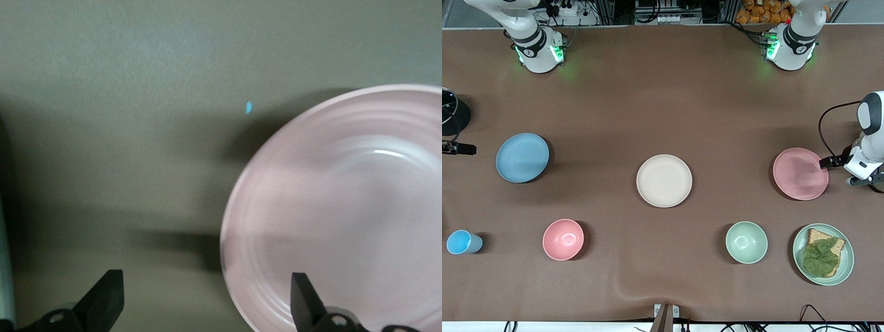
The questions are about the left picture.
Operator: Is the pink plate @ 355,221 inside 8 centimetres of the manipulator's finger tips? Yes or no?
Robot: No
